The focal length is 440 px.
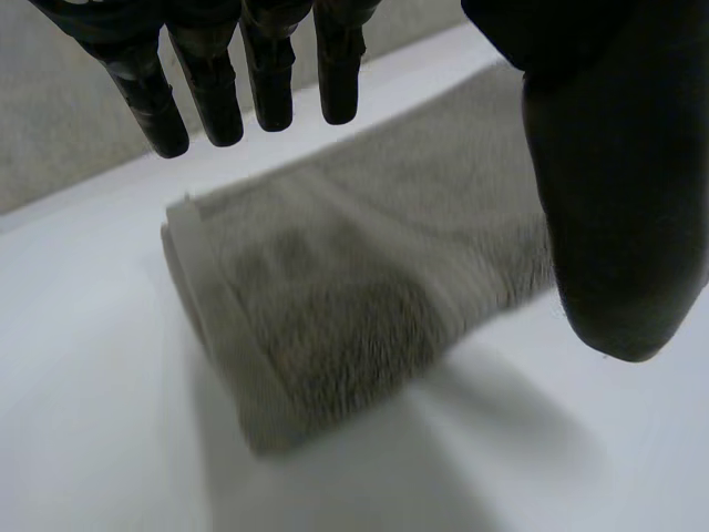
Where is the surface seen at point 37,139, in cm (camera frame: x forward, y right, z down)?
(54.2, -40.1, -16.5)

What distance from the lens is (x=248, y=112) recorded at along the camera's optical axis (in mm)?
618

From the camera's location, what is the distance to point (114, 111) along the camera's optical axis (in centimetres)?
56.3

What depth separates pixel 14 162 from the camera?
545 mm

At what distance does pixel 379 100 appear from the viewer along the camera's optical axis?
1.623ft

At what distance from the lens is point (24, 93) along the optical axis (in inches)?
20.42

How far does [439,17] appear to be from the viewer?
67.7cm

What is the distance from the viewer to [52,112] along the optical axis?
1.762 feet

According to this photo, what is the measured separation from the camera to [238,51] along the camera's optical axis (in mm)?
585

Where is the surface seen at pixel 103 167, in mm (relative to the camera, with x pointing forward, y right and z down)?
(585, -341, -138)

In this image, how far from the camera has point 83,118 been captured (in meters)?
0.552

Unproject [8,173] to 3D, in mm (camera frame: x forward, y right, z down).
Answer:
(547, -441, -122)
